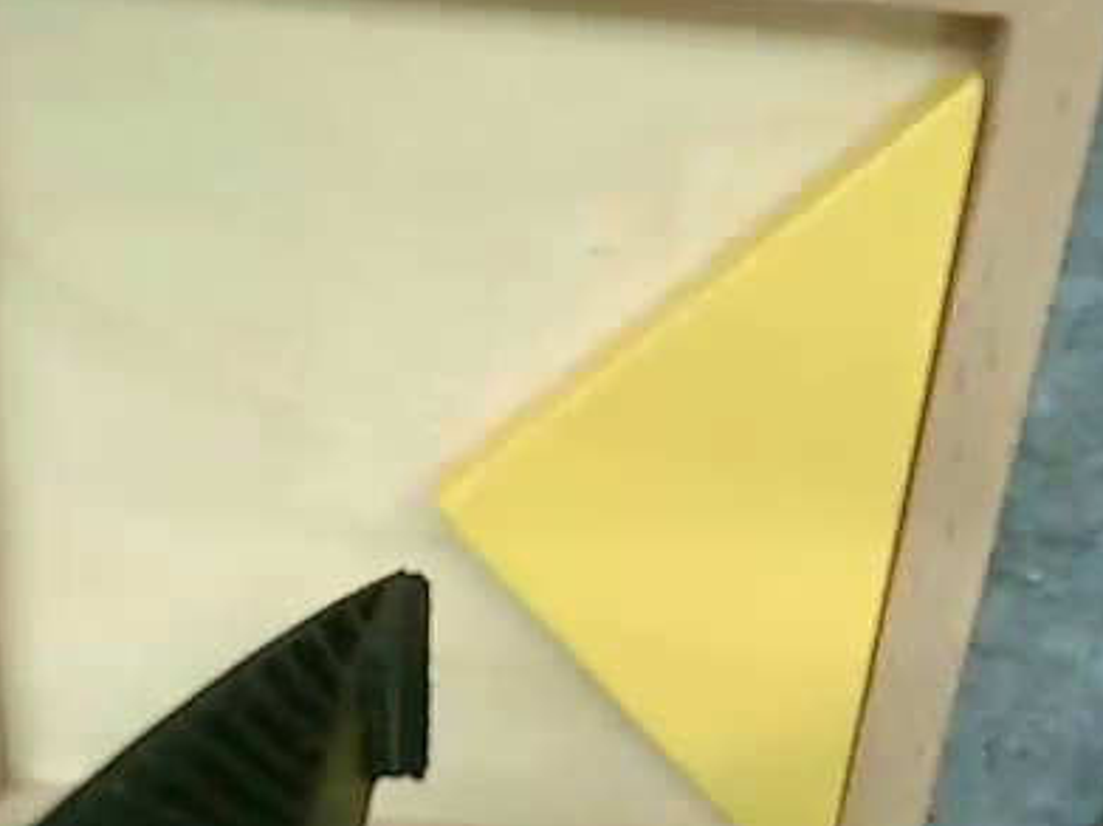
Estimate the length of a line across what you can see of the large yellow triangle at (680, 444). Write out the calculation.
Real size ≈ 4.2 cm
Edges: (516, 410), (905, 491)
Size in the image = sqrt((905 - 516)^2 + (491 - 410)^2) = 397 px
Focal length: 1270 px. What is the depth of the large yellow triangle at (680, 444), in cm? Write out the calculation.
Distance = focal length * real size / size in the image = 1270 * 4.2 / 397 = 13.4 cm
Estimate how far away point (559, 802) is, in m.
0.155
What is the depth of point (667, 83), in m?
0.126
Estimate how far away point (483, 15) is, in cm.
12.5
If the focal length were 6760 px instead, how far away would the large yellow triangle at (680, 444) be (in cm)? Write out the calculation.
Distance = focal length * real size / size in the image = 6760 * 4.2 / 397 = 71.5 cm
